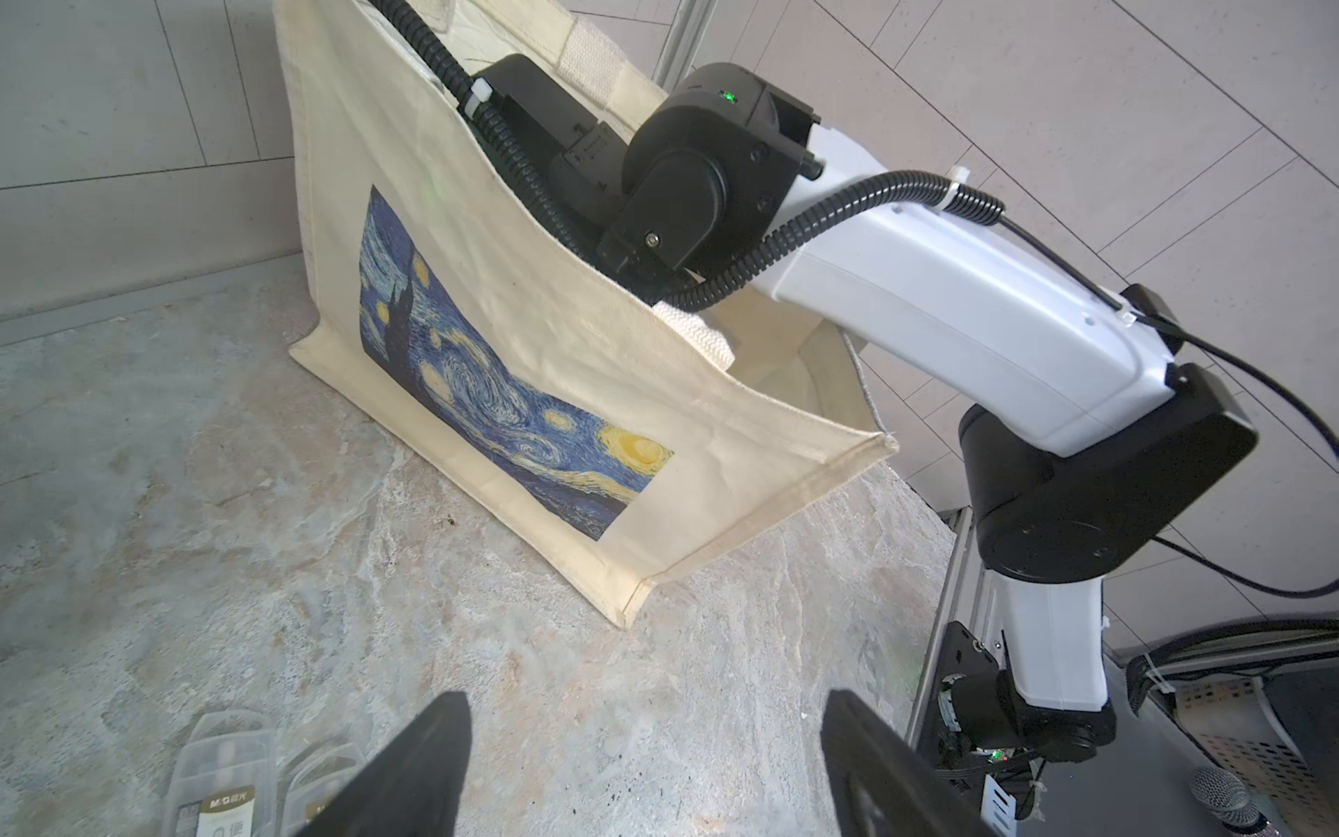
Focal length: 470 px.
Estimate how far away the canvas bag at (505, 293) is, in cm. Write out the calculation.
Physical size ≈ 33.4 cm
Opposite edges: (293, 117), (779, 520)
Apparent size = √((779 - 293)² + (520 - 117)²) = 631 px
Depth = focal length × physical size / apparent size = 470 × 33.4 / 631 = 24.9 cm
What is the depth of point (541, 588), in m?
0.380
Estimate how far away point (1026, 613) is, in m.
0.330
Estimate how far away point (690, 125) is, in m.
0.190
